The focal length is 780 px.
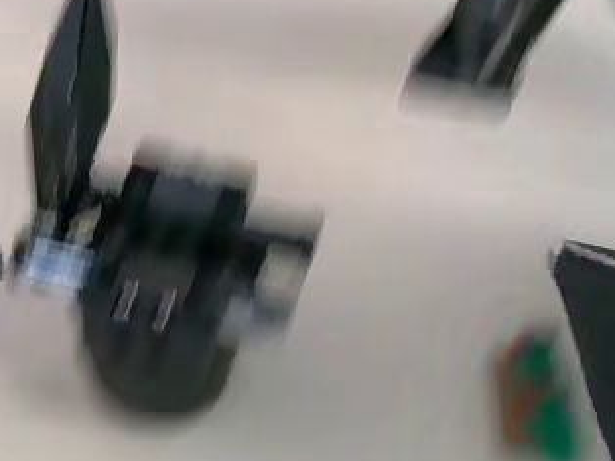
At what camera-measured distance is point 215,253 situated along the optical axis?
202mm

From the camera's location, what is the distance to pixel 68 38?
171mm

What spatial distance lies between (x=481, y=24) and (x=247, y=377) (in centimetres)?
15.4

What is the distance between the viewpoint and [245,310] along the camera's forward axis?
7.94 inches

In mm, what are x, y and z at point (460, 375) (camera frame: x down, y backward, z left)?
(48, -268, -50)

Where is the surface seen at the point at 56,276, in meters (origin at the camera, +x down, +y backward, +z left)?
(0.012, -0.201, 0.067)

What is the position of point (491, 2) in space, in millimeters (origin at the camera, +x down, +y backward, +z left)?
(-37, -128, -29)

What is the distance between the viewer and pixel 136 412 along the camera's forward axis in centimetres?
23.5

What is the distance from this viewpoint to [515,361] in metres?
0.27

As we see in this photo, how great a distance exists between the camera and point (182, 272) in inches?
7.81

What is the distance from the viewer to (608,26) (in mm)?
434

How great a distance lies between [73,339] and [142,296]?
0.214 ft

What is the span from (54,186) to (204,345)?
0.06m

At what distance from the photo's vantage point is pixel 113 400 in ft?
0.77

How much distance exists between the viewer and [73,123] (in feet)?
0.58
